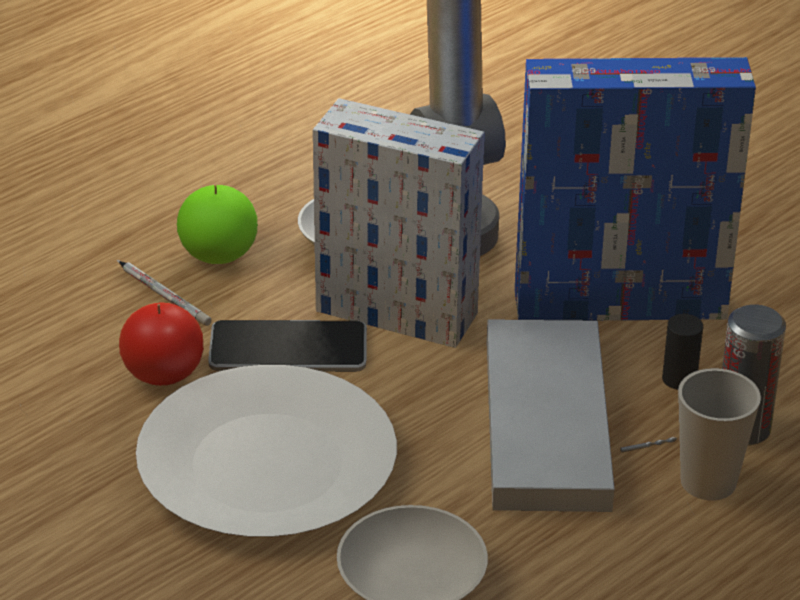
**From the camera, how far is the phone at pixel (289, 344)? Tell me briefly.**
Its depth is about 7.3 ft.

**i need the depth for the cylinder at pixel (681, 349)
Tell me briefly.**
The camera is 7.0 ft from the cylinder at pixel (681, 349).

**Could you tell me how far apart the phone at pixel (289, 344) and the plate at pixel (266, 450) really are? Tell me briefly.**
About 0.5 ft, straight-line.

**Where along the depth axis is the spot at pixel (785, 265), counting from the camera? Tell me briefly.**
The camera is 7.7 ft from the spot at pixel (785, 265).

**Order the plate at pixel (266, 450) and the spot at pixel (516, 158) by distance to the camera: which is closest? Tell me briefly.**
Closer: the plate at pixel (266, 450)

